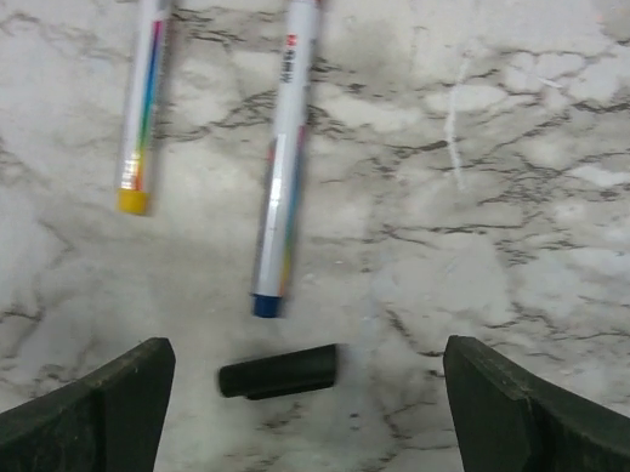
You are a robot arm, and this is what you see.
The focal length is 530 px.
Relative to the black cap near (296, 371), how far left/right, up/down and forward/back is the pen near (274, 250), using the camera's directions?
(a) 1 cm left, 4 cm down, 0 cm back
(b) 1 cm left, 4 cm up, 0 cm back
b
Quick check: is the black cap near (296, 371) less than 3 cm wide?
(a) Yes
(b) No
a
